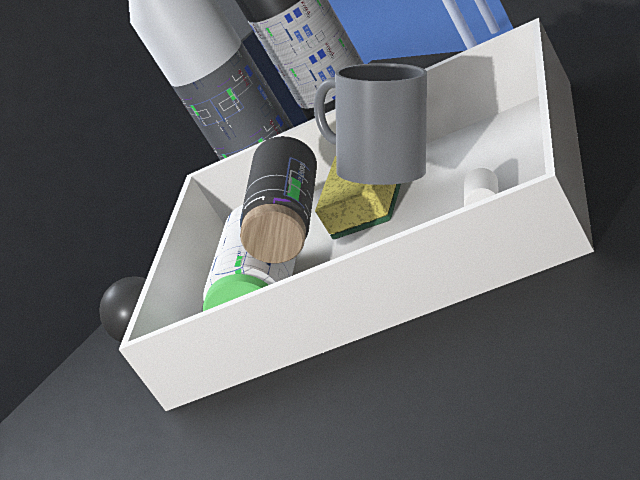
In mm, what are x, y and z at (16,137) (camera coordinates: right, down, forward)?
(-393, -133, 1607)

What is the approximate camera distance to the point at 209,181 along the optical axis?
1308 mm

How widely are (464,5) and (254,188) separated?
2882 millimetres

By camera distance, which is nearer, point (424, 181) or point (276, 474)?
point (276, 474)

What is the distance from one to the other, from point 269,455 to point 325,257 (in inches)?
10.26

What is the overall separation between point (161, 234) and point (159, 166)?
3.77 inches

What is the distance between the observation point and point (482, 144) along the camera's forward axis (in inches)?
46.94

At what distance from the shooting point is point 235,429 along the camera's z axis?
1.016 m

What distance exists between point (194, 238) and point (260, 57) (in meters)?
1.794

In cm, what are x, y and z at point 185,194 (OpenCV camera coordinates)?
(-13.8, -4.7, 127.7)

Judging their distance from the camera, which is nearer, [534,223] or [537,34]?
[534,223]

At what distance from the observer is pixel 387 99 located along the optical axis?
108.7cm

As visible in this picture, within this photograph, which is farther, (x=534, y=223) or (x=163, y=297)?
(x=163, y=297)

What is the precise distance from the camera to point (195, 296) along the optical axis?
121.3cm

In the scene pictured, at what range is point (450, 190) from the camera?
3.775ft

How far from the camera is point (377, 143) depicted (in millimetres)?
1100

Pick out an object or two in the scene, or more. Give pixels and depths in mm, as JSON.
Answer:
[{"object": "jar", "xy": [278, 200], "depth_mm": 1069}]

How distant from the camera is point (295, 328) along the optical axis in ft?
3.385
